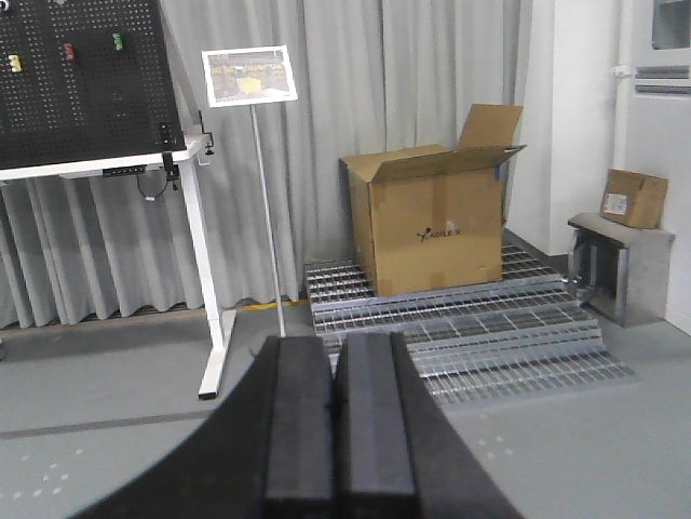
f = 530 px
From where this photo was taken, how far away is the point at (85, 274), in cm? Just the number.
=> 242.2
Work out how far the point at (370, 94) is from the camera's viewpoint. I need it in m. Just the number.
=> 2.438
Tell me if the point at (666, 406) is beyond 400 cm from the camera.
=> No.
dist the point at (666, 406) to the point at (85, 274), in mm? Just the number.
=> 2288
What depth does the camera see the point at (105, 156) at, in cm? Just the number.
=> 163.7
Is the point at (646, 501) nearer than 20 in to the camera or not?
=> No.
